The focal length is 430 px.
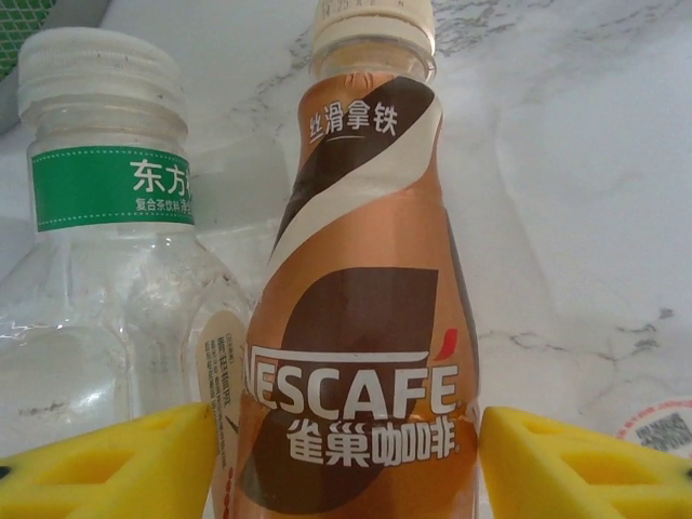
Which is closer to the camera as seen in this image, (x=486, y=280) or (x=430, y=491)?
(x=430, y=491)

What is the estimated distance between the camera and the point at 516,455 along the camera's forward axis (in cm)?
7.4

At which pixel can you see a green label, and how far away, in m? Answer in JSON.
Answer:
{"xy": [87, 190], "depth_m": 0.101}

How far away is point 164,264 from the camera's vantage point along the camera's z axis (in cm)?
10.6

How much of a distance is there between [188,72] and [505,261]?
119mm

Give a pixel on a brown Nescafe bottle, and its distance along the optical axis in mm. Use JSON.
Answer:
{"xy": [362, 324], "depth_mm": 82}

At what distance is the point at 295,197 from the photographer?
0.321ft

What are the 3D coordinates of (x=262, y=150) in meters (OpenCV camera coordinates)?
(-0.027, -0.036, 0.138)

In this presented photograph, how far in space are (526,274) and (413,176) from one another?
0.055 meters

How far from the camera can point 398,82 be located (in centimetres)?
9.8

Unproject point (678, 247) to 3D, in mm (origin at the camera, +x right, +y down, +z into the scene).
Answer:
(94, -4, 119)

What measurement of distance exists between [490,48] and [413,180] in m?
0.062

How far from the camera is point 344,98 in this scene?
0.097 meters

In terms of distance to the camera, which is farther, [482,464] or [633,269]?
[633,269]

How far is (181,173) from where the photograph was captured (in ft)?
0.384

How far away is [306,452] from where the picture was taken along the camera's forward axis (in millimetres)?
80

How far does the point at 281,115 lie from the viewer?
0.447 ft

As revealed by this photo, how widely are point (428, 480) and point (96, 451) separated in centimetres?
5.9
